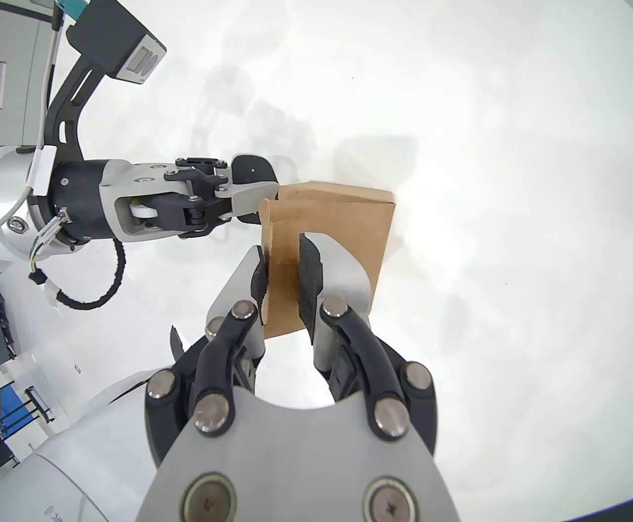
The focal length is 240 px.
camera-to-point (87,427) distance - 34 centimetres
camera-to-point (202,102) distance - 26 centimetres
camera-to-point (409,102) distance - 19 centimetres
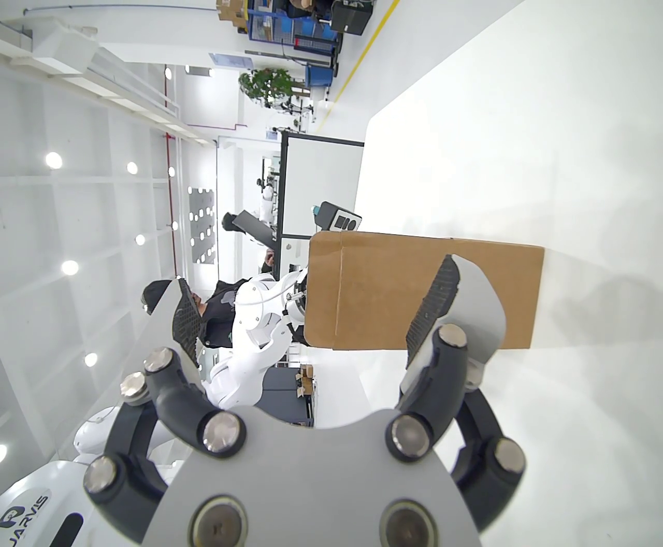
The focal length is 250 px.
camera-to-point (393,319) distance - 17 centimetres
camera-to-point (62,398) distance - 372 centimetres
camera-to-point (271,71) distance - 450 centimetres
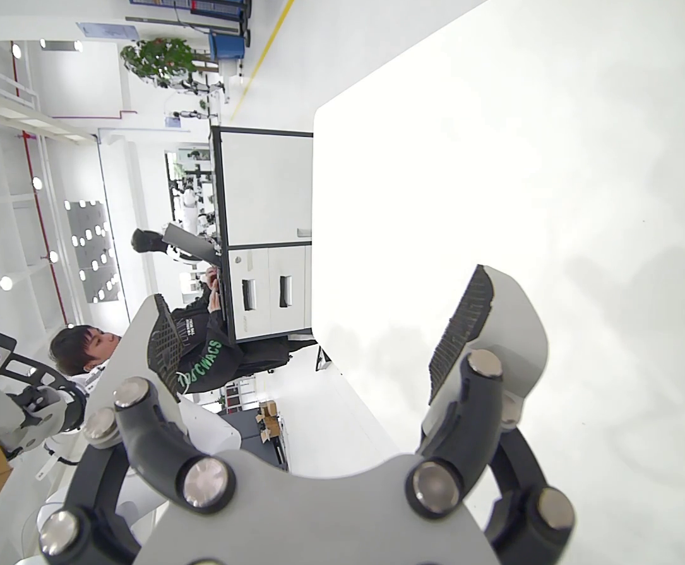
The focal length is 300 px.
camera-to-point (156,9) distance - 348 centimetres
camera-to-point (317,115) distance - 69 centimetres
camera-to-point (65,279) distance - 511 centimetres
